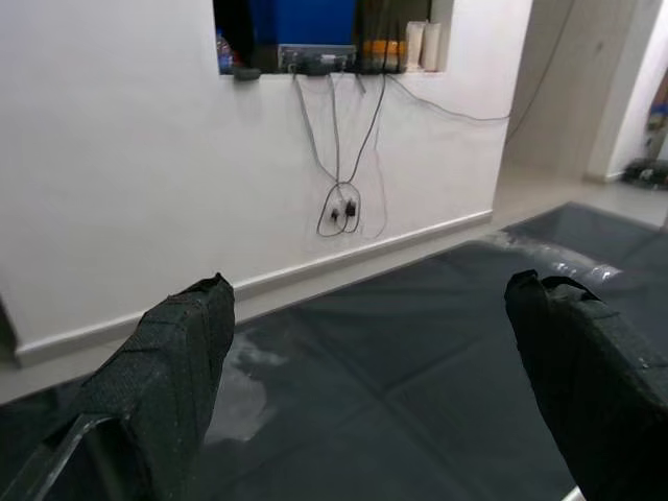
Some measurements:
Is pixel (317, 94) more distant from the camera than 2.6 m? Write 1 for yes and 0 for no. 0
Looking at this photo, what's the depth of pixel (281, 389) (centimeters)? Maybe 31.5 cm.
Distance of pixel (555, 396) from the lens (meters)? Somewhere near 0.081 m.
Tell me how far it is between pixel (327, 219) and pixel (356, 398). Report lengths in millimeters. ~1428 mm
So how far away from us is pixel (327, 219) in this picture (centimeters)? 172.0 cm.
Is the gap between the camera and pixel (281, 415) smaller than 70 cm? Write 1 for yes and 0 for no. 1
